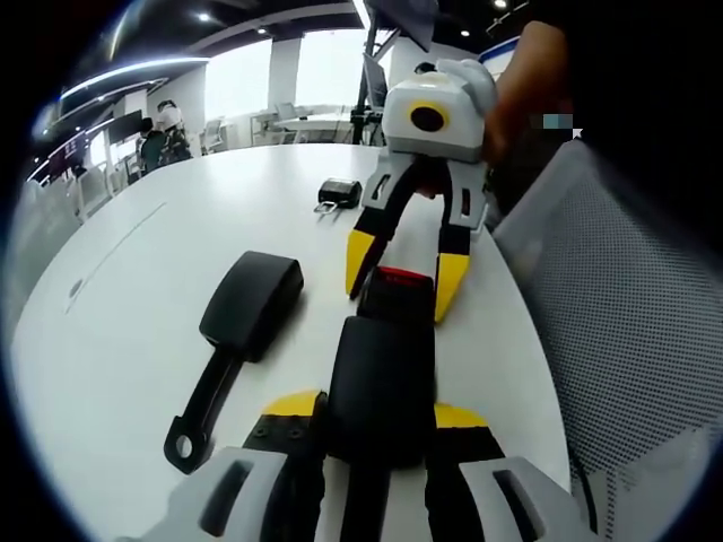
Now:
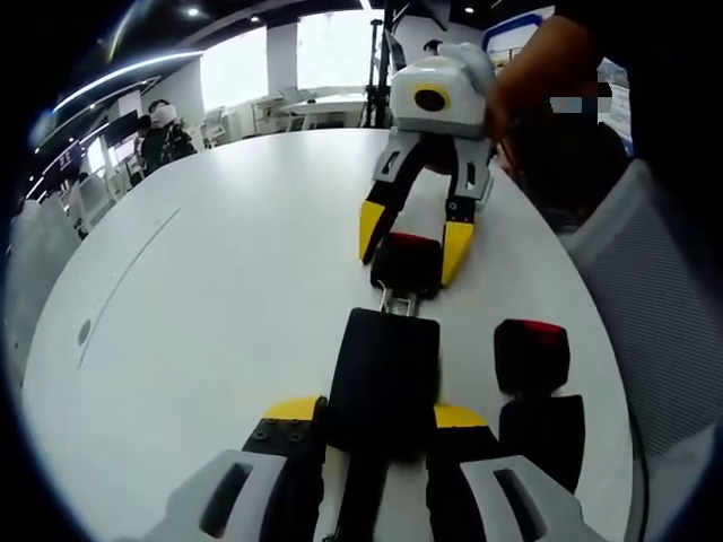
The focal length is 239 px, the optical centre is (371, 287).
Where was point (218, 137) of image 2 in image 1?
[215, 146]
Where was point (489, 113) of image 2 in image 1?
moved
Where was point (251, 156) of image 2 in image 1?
[231, 164]
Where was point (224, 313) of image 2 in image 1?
[178, 267]
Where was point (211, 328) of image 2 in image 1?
[168, 276]
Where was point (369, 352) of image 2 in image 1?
moved
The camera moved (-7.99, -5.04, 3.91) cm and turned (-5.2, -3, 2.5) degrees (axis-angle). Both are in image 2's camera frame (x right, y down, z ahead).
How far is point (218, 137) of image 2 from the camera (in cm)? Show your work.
Same point in image 1: (215, 146)
Lens distortion: too large to triangulate
Depth by eye ~ 304.5 cm
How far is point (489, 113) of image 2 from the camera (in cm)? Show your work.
Same point in image 1: it moved, so can't triangulate
Depth by eye ~ 15.1 cm
